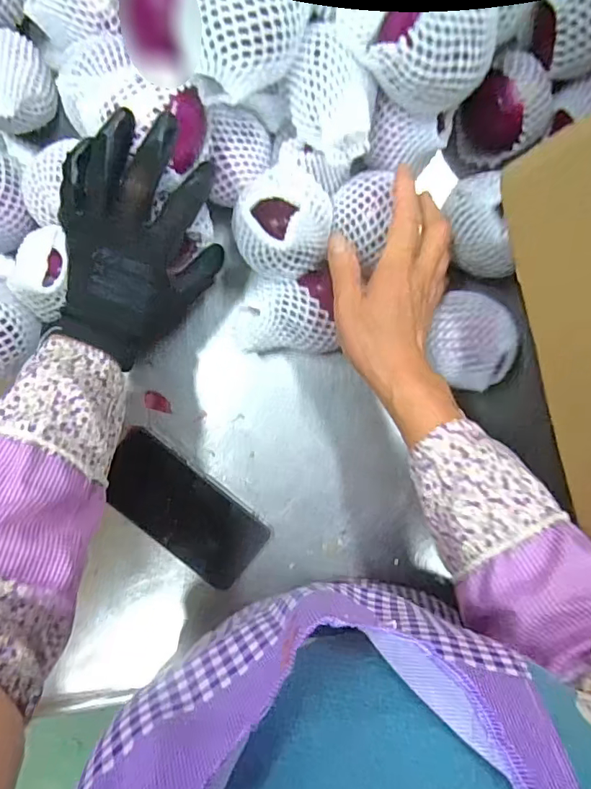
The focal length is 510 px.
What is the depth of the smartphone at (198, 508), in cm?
49.9
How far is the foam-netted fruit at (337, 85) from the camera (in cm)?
39.2
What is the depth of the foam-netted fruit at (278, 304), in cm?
46.2
